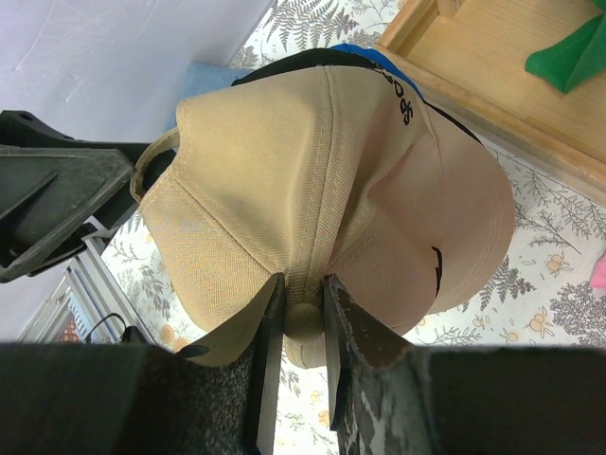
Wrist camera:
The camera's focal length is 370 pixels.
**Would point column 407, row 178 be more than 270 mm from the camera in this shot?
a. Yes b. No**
b

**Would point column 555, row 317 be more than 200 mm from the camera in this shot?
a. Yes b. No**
a

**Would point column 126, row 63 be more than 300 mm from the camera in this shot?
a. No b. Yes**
b

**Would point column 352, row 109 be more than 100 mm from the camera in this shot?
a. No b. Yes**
b

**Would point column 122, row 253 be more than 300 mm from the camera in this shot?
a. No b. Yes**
b

